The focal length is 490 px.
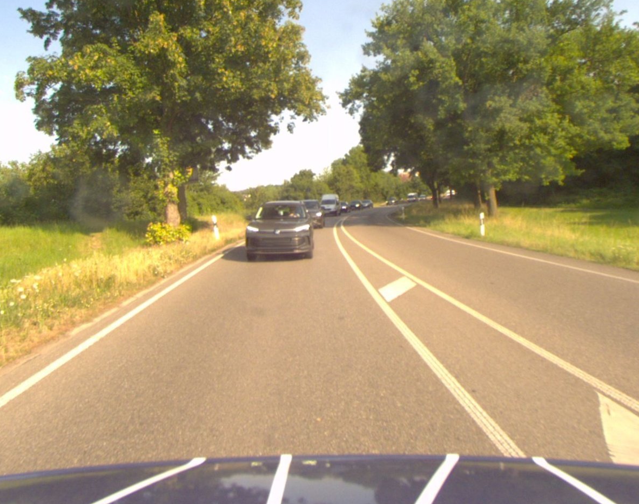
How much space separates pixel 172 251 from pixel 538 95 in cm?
2448

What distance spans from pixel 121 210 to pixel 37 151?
7884mm

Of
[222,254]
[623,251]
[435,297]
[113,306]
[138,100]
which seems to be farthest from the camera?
[222,254]

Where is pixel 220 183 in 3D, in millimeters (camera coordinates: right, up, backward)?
(-11807, 7952, -55697)

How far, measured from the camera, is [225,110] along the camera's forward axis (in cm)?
1890

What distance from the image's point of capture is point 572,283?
972cm

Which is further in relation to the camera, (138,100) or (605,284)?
(138,100)

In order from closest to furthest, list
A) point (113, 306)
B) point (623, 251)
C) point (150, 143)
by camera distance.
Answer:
point (113, 306) → point (623, 251) → point (150, 143)

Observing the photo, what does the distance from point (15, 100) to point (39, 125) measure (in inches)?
240

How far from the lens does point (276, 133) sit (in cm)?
2092

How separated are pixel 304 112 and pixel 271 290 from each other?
33.1ft

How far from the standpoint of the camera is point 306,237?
13.7 meters

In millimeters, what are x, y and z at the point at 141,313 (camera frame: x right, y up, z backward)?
(-2871, -965, -7714)

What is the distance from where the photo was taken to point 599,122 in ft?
90.2

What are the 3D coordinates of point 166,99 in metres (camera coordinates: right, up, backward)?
(-5.67, 5.54, -17.03)

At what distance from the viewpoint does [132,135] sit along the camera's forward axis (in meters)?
18.9

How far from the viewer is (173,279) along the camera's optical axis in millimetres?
11026

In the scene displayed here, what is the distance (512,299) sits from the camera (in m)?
8.31

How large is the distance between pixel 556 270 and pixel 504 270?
43.3 inches

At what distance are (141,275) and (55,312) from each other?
3352mm

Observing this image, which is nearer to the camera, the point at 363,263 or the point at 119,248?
the point at 363,263

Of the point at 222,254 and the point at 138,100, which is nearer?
the point at 138,100

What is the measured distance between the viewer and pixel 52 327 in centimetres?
660
